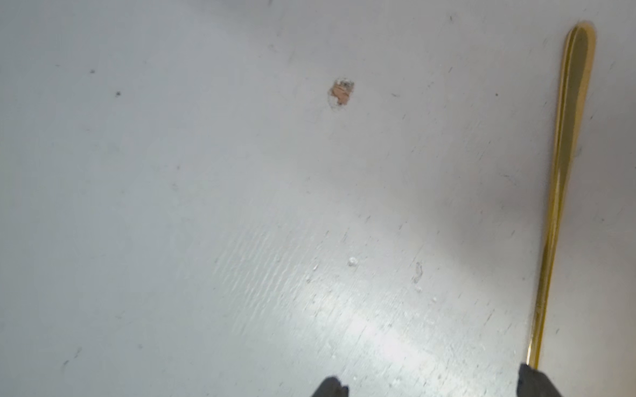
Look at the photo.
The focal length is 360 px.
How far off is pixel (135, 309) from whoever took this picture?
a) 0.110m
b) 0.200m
b
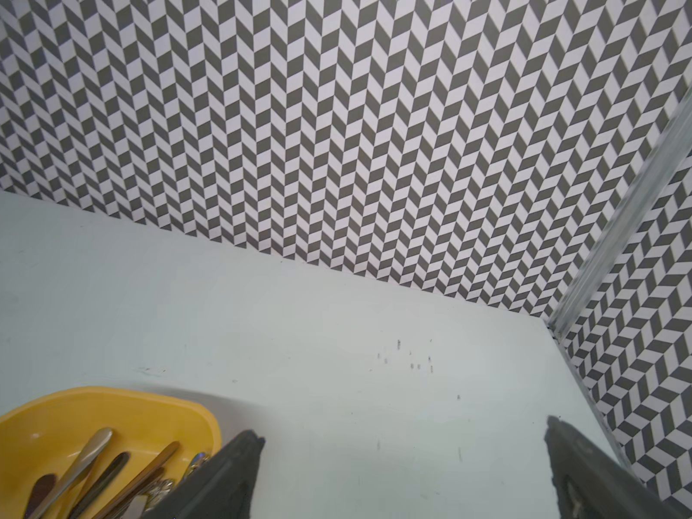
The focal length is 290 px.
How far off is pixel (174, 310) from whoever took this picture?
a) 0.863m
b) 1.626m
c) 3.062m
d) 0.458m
d
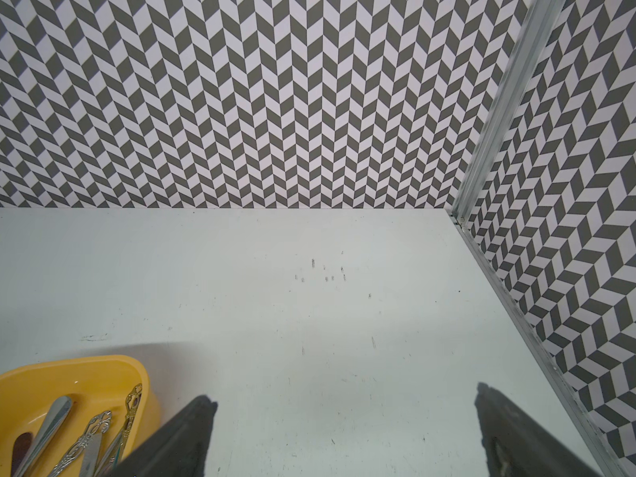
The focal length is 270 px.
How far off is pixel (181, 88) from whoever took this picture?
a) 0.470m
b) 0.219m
a
